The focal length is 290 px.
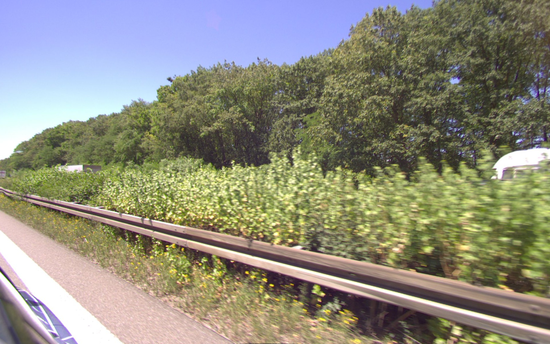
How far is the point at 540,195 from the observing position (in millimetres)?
1792

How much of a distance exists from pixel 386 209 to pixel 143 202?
8515 mm

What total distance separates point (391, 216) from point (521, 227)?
0.79 meters

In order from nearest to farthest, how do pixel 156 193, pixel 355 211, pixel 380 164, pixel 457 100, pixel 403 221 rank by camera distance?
pixel 403 221 → pixel 355 211 → pixel 156 193 → pixel 457 100 → pixel 380 164

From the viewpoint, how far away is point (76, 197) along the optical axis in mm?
8592

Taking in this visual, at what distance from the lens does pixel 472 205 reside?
2112 millimetres

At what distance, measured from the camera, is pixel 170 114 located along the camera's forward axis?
5517cm

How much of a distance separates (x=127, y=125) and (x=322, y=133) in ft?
204

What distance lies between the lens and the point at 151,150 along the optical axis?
67184 millimetres

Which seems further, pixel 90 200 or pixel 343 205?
pixel 90 200

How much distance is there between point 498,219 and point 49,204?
38.5ft

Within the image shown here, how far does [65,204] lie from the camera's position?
7907 millimetres

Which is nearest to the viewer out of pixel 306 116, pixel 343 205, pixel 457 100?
pixel 343 205

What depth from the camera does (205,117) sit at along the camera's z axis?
4623 cm

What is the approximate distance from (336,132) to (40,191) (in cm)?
2516

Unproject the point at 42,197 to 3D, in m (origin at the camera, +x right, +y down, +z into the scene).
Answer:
(-7.90, 0.89, 9.89)

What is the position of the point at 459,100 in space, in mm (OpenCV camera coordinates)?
(14903, -5420, 22560)

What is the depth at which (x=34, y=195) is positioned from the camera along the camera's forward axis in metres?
11.1

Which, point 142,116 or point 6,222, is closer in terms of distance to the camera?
point 6,222

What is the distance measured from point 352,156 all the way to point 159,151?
47.1m

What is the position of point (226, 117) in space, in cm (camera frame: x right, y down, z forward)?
(-666, -782, 4275)

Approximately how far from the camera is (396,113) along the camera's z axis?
106 ft
